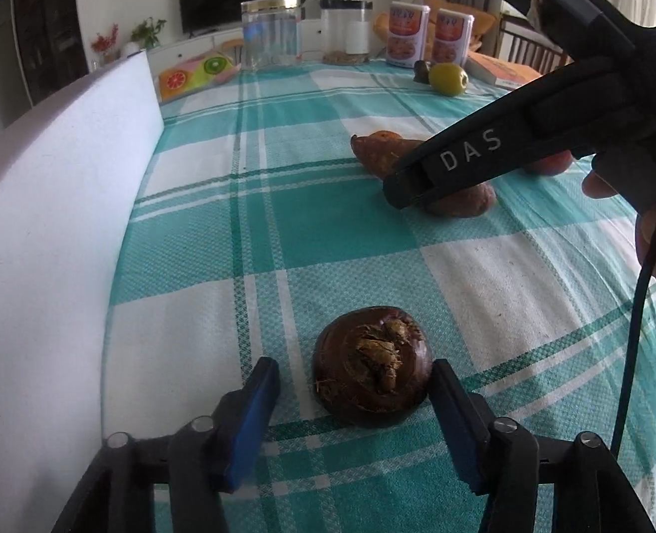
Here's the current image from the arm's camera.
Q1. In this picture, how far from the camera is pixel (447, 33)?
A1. about 0.383 meters

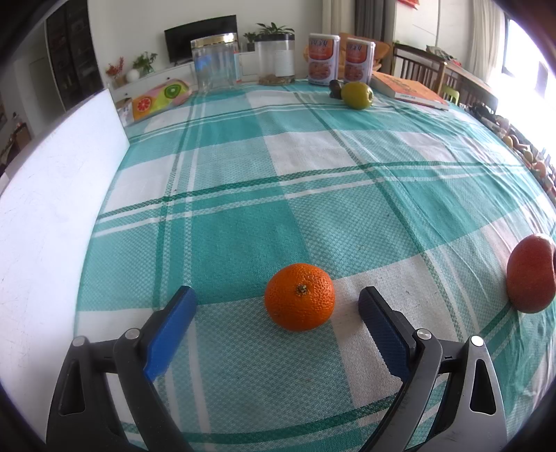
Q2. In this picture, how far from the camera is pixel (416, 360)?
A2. about 0.053 meters

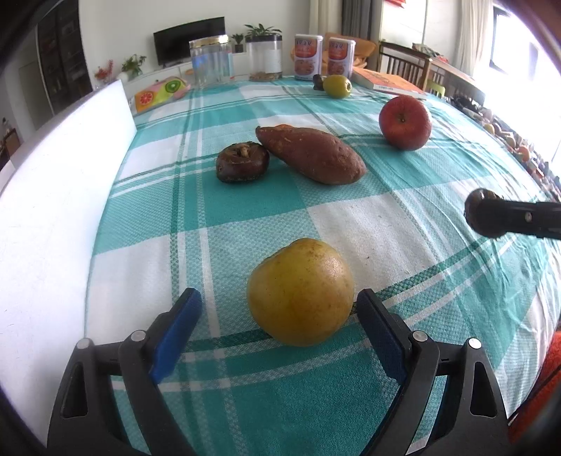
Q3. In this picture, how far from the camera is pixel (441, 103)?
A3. about 0.452 meters

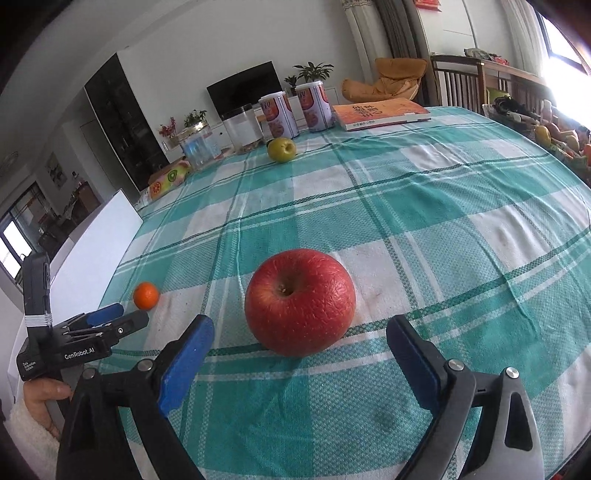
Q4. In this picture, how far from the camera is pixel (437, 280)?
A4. about 0.148 meters

